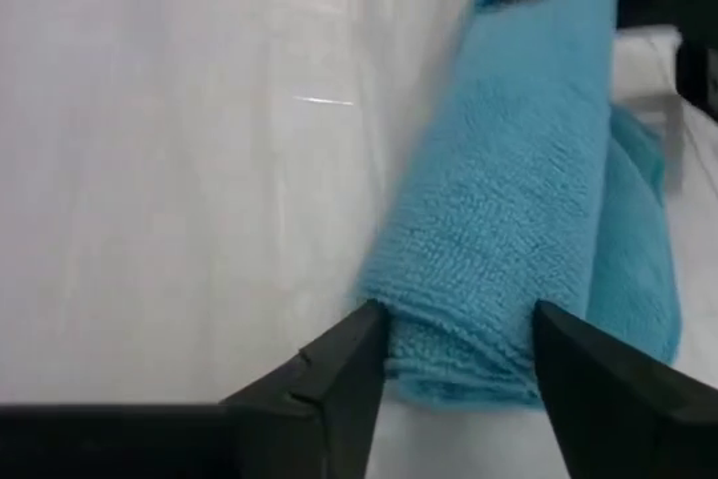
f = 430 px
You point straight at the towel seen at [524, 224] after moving sixteen millimetres to the right and twenty millimetres up.
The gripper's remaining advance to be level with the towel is eleven millimetres.
